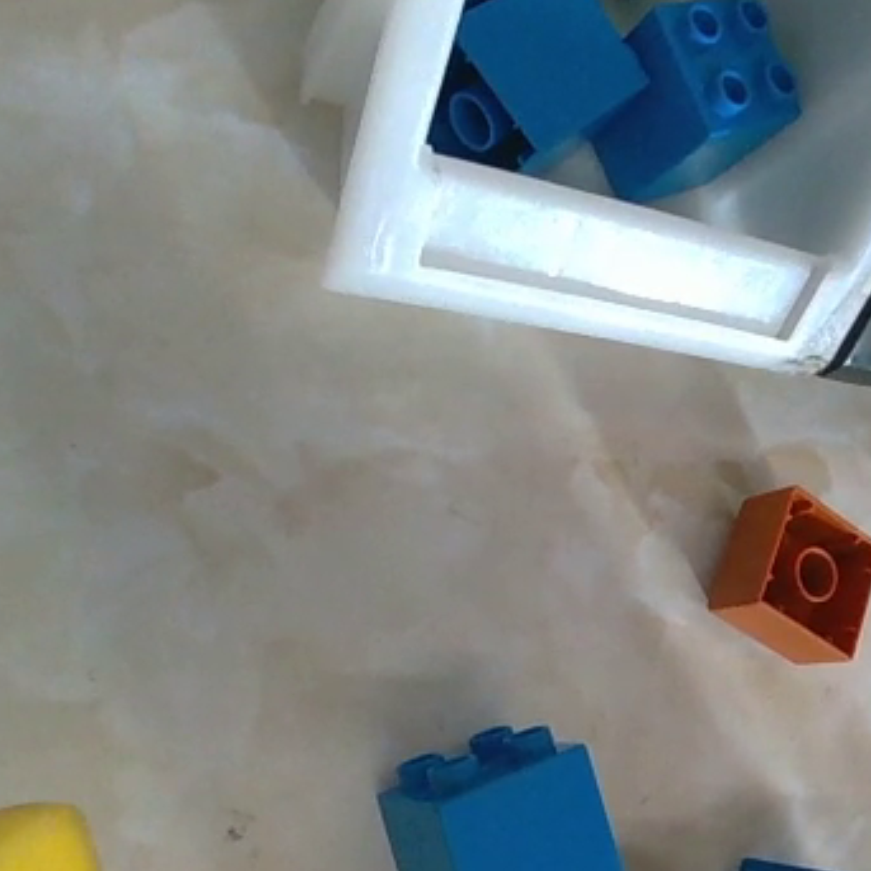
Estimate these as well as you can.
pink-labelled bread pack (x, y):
Not in frame.
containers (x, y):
column 580, row 267
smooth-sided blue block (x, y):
column 511, row 859
